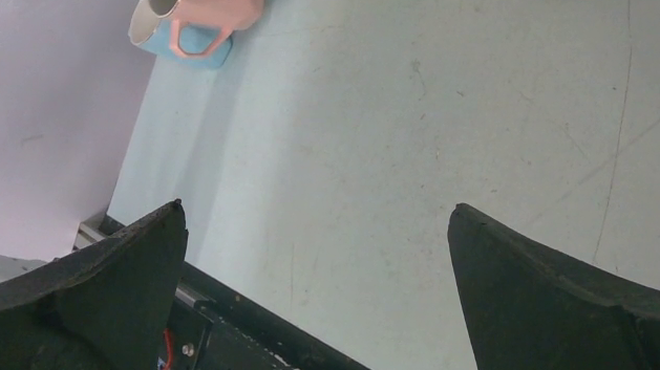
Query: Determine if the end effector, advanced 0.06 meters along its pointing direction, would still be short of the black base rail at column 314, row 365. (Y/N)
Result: N
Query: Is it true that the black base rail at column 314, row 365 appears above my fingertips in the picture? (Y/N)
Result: N
